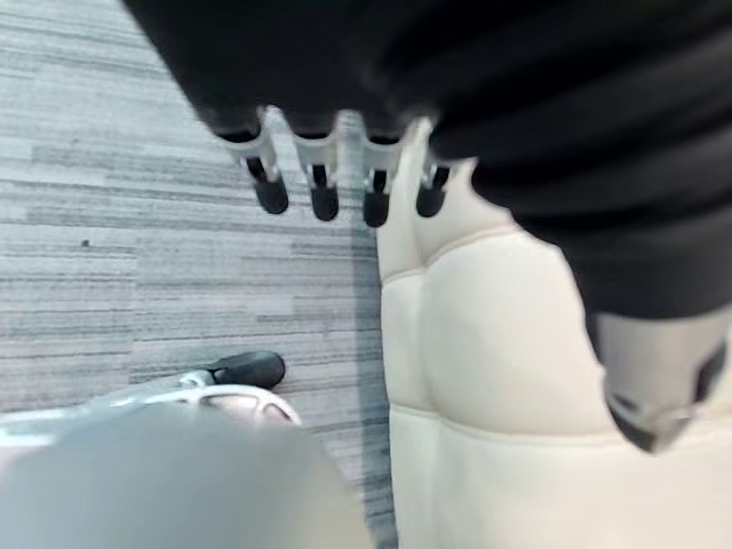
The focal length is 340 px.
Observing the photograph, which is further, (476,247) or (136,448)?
(476,247)

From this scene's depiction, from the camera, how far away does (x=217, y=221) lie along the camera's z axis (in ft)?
1.885

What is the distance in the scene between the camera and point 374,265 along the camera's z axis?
64.2 cm

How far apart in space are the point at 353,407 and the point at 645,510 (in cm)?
40.5

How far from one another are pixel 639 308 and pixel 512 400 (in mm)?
221

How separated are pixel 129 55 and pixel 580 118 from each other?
0.786 m

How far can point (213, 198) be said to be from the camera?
1.903 ft

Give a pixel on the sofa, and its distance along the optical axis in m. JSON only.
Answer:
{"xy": [502, 344], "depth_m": 0.291}

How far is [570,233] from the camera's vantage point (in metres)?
0.081

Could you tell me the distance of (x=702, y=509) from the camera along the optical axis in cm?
26.0

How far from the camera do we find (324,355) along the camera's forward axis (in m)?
0.582

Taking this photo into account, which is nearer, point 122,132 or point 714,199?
point 714,199

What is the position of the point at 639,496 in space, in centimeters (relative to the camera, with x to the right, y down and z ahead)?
(19.1, 15.3, 25.0)

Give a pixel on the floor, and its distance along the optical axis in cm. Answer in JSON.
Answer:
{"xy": [138, 229], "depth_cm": 53.7}

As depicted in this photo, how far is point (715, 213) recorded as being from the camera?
0.065 m

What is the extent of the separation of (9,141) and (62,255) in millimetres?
197

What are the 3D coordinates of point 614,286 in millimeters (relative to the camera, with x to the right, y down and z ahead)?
(58, 0, 84)

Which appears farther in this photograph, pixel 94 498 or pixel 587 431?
pixel 587 431

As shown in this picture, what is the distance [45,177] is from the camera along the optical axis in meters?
0.513
